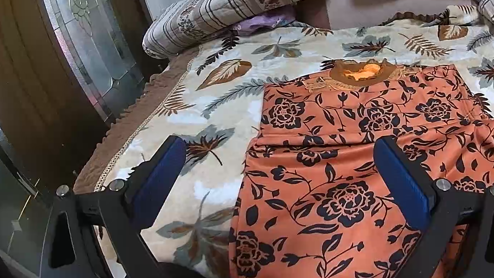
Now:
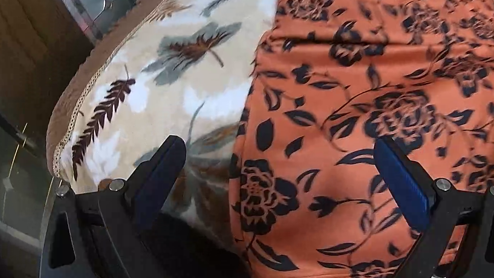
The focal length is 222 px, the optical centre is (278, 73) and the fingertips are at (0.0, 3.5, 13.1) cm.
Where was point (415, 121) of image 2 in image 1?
[356, 204]
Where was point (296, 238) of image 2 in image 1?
out of view
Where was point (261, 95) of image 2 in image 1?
[249, 189]
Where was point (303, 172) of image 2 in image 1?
[277, 238]
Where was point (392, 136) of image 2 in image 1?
[338, 215]
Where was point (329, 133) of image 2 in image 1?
[293, 214]
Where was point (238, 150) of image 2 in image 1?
[234, 225]
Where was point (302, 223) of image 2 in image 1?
[277, 270]
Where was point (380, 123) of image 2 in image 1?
[328, 207]
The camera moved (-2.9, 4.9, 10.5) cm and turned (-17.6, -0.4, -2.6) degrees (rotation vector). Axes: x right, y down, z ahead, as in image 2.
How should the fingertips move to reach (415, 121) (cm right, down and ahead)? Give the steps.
Same point in image 1: (356, 204)
Lens distortion: too large to triangulate
Estimated depth ≈ 17.1 cm
Right of the camera ≈ 12.5 cm
Down from the camera ≈ 4.4 cm
From the fingertips = (right, down, depth) − fingertips = (12.5, 4.4, 17.1) − (0.0, 3.5, 13.1) = (12.5, 0.9, 4.0) cm
Between the fingers? no
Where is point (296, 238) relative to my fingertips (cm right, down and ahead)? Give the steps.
Same point in image 1: out of view, so can't triangulate
Estimated depth ≈ 14.9 cm
Right of the camera ≈ 1.6 cm
Down from the camera ≈ 13.9 cm
From the fingertips = (right, down, depth) − fingertips = (1.6, 13.9, 14.9) − (0.0, 3.5, 13.1) = (1.6, 10.4, 1.8) cm
Between the fingers? no
